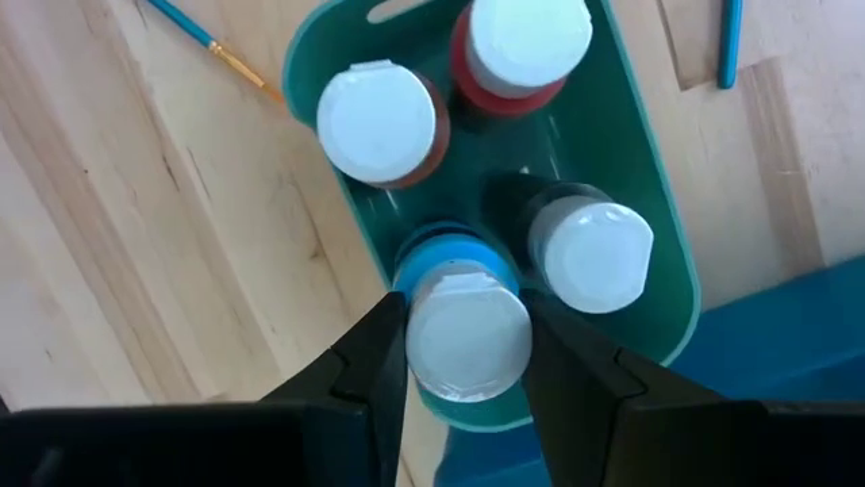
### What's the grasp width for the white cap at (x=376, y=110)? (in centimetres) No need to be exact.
Looks like 3 cm.

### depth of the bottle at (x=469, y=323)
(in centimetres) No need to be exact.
Its depth is about 9 cm.

